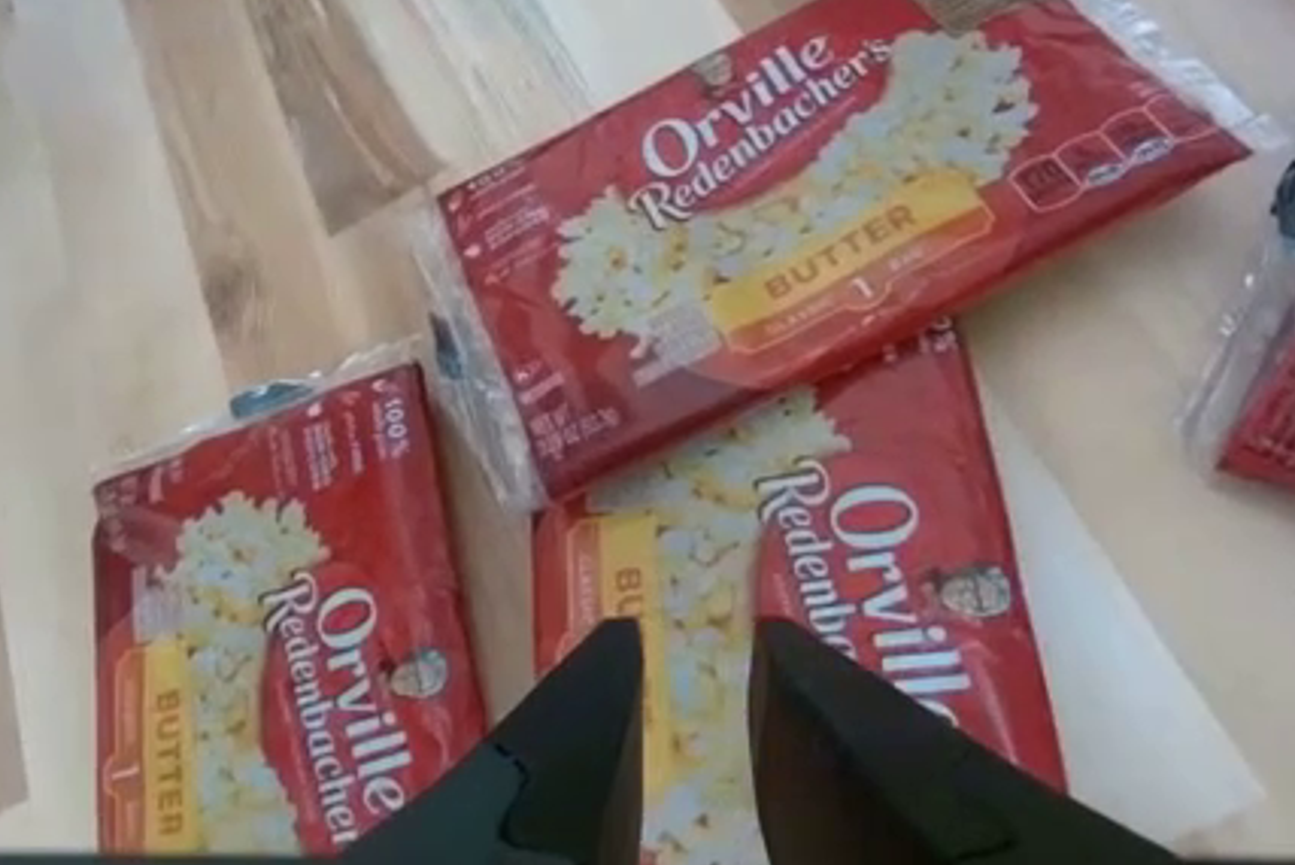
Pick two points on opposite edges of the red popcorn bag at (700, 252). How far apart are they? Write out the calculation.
True span ≈ 18.2 cm
Endpoints: (445, 387), (1146, 18)
Span in pixels = √((1146 − 445)² + (387 − 18)²) = 792 px
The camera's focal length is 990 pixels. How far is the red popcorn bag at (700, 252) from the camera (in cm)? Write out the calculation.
Depth = focal length × true span / span in pixels = 990 × 18.2 / 792 = 22.8 cm
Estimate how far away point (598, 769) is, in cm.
7.0
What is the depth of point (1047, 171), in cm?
20.8
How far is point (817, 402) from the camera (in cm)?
21.5
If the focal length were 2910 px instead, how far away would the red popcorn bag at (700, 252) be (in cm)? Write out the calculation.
Depth = focal length × true span / span in pixels = 2910 × 18.2 / 792 = 66.9 cm
